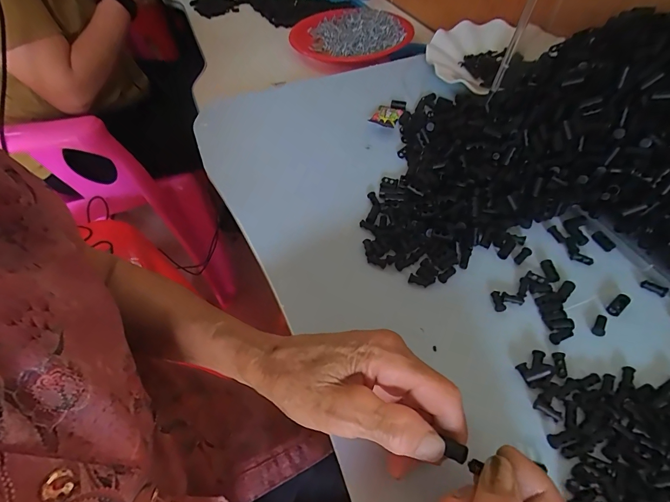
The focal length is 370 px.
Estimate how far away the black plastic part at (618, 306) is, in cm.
28.0
